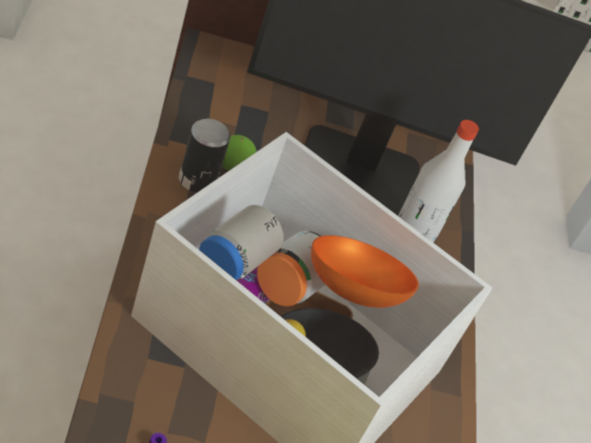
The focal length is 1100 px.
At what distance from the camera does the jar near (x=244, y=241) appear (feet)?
Around 5.0 ft

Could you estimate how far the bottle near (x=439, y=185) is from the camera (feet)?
Around 5.8 ft

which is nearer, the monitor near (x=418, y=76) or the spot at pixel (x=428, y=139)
The monitor near (x=418, y=76)

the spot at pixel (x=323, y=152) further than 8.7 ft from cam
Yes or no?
No

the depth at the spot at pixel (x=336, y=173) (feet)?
Around 5.5 ft

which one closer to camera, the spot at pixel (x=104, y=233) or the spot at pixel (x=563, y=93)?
The spot at pixel (x=104, y=233)

